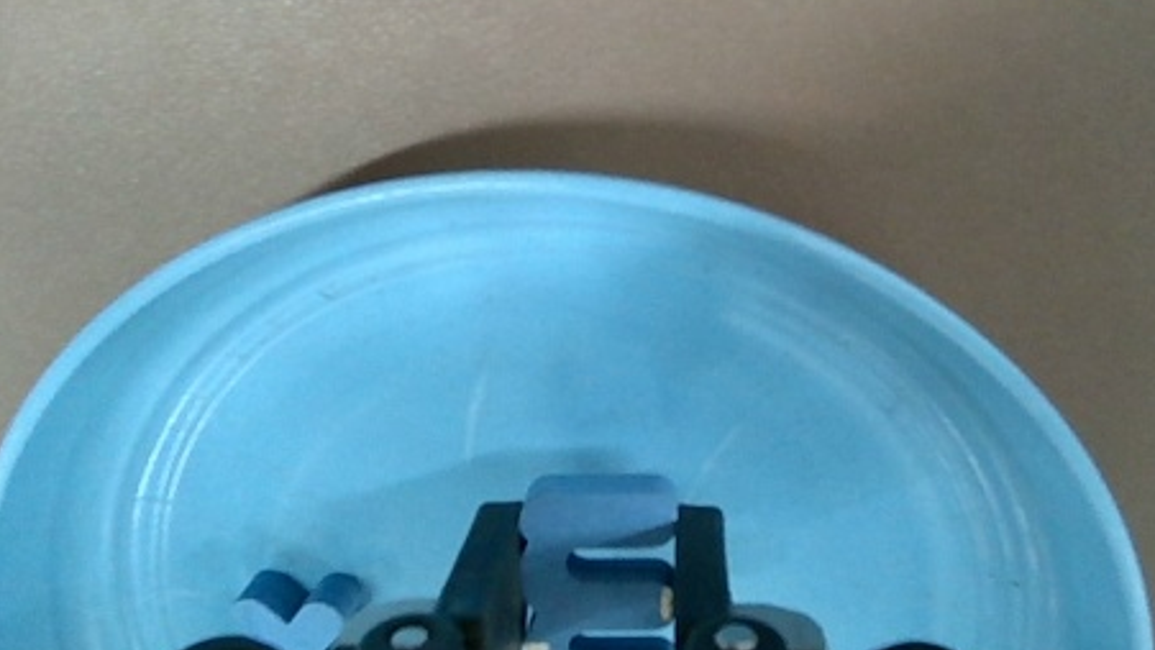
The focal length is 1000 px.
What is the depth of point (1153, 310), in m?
0.17
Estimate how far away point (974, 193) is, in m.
0.16
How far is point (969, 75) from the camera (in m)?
0.15
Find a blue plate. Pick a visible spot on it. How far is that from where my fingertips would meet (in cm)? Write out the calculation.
Where the fingertips would meet: pixel (596, 598), depth ≈ 16.4 cm
Blue plate: pixel (362, 367), depth ≈ 17.1 cm
Ahead = object depth - fingertip depth = 17.1 - 16.4 = 0.7 cm
Right of the fingertips ≈ -4.1 cm
Down from the fingertips ≈ -3.7 cm
Straight-line distance = √(ahead² + right² + down²) = √(0.7² + (-4.1)² + (-3.7)²) = 5.6 cm
